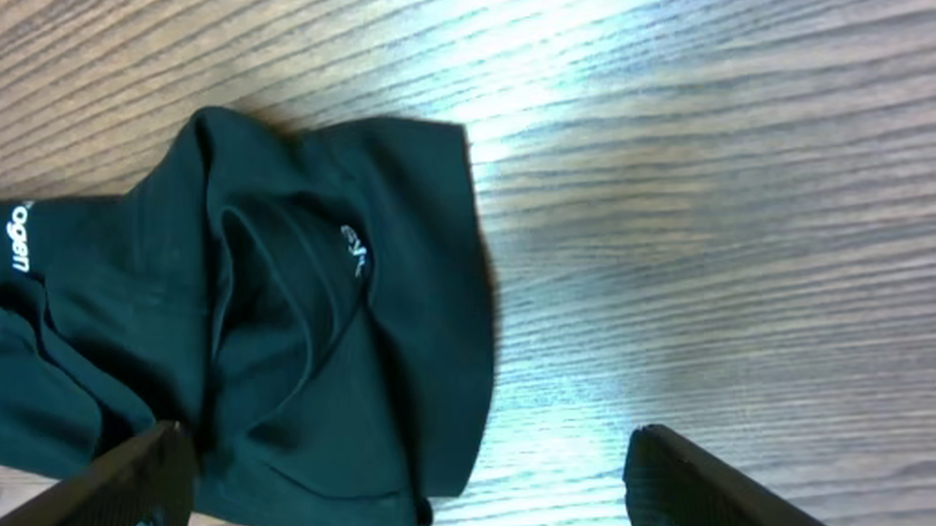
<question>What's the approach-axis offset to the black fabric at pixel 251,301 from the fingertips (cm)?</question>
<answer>14.5 cm.</answer>
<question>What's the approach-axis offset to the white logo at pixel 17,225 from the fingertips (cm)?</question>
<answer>19.1 cm.</answer>
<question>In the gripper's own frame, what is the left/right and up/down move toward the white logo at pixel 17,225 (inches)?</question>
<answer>Left by 7.6 in and down by 1.7 in.</answer>
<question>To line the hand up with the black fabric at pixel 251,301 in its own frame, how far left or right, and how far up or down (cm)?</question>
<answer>Left by 6.8 cm and down by 5.8 cm.</answer>
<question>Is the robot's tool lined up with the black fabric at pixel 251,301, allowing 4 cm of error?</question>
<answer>No.</answer>
